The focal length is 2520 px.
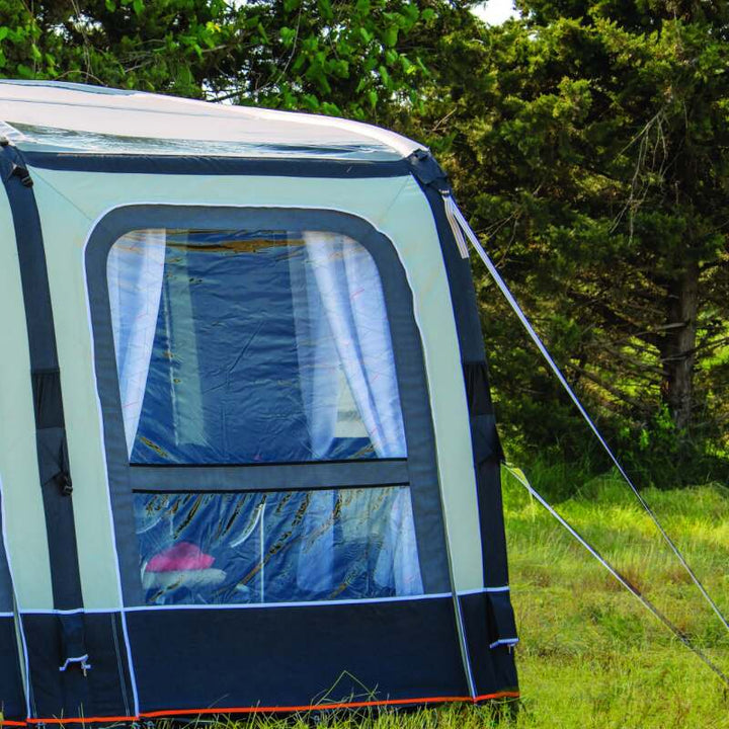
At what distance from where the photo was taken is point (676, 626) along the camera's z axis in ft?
32.7

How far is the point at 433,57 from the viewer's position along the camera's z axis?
57.0 ft

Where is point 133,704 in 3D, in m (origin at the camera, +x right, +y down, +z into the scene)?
(-0.64, 0.94, 6.96)

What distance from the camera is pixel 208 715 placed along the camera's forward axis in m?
7.04

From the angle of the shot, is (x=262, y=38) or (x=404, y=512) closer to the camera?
(x=404, y=512)

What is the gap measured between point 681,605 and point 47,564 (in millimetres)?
4231

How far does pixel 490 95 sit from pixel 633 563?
615cm

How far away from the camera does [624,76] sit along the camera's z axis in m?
16.5

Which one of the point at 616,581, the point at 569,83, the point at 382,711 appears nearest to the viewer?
the point at 382,711

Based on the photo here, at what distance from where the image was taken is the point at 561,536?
13.2 meters

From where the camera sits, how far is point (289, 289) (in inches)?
303

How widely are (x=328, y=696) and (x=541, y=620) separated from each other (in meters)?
2.97

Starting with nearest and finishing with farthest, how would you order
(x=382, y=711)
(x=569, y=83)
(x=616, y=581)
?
1. (x=382, y=711)
2. (x=616, y=581)
3. (x=569, y=83)

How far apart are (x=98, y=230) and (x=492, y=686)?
5.88 feet

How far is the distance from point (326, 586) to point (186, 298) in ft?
3.15

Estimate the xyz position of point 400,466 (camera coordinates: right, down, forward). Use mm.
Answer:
(109, 309, 7656)

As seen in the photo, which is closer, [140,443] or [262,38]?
[140,443]

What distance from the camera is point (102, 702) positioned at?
6898mm

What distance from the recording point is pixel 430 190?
7.82 meters

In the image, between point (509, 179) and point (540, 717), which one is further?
point (509, 179)

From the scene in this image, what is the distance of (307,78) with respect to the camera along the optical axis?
55.1ft

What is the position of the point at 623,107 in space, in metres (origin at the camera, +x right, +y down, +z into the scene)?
(1.72, -1.71, 16.77)

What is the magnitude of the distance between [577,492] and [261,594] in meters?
8.55
